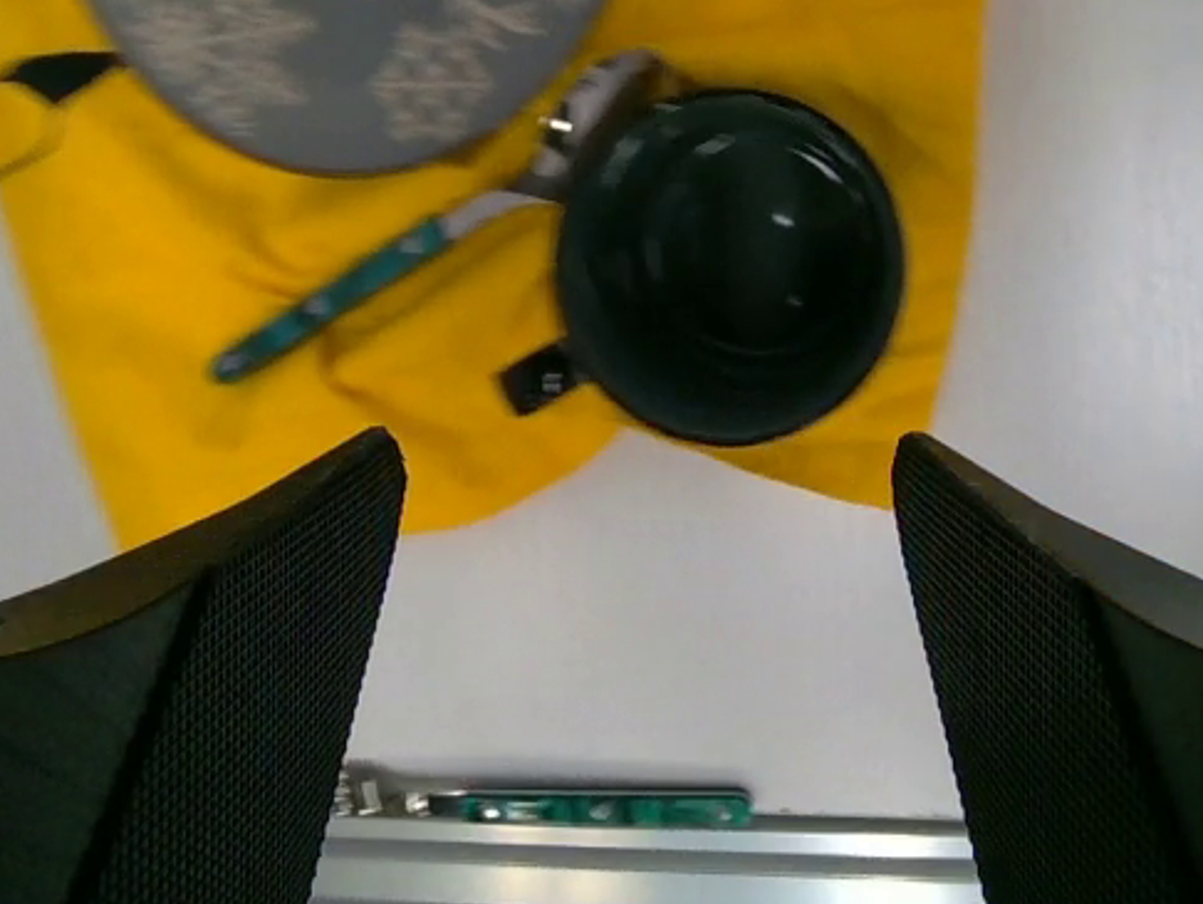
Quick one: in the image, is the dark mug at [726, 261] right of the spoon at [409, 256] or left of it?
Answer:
right
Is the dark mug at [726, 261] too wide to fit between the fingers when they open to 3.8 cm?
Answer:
Yep
